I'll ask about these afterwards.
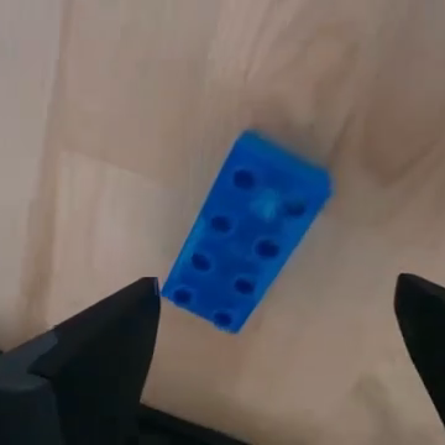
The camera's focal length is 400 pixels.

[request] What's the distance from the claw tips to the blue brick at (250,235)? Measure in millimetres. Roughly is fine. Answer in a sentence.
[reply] That's about 26 mm.
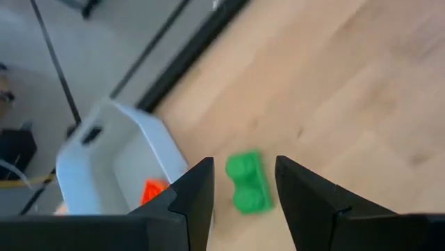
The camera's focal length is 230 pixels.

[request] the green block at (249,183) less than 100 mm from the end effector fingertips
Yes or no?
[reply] No
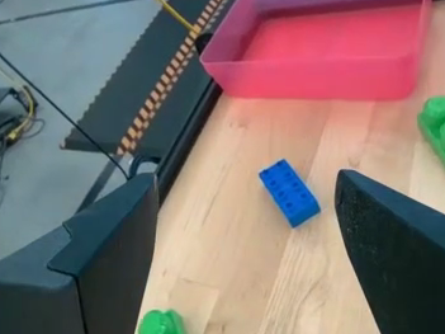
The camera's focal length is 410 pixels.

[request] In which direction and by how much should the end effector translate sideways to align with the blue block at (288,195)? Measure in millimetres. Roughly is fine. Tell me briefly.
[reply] 66 mm to the right, approximately.
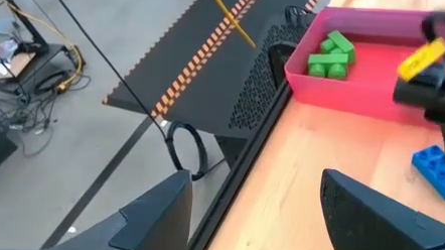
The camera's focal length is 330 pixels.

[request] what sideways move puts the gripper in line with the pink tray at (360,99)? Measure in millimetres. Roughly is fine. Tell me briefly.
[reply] Around 178 mm to the right.
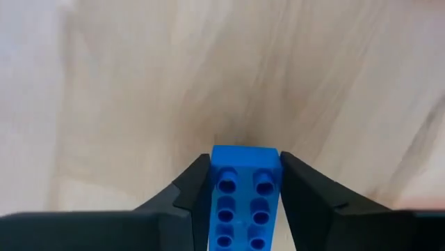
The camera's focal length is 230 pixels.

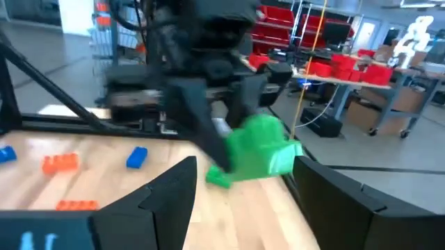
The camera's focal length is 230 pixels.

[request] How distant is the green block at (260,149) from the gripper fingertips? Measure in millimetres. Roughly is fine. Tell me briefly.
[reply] Something like 38 mm.
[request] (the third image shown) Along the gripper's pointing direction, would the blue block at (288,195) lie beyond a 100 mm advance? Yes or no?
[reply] Yes
